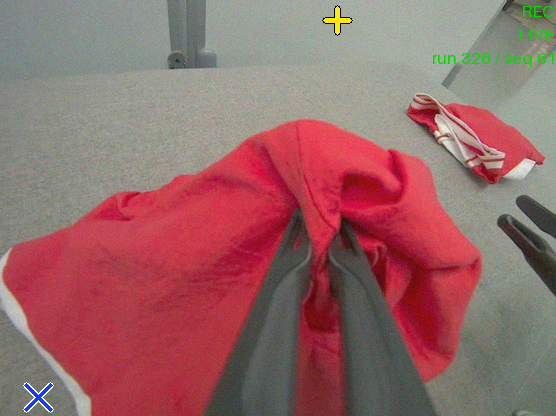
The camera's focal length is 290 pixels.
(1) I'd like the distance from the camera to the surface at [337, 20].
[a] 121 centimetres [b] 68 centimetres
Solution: [b]
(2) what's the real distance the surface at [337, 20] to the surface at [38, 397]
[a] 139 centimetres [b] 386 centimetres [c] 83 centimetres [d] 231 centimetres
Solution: [c]
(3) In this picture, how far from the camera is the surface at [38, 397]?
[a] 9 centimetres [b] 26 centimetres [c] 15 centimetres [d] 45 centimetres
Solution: [c]
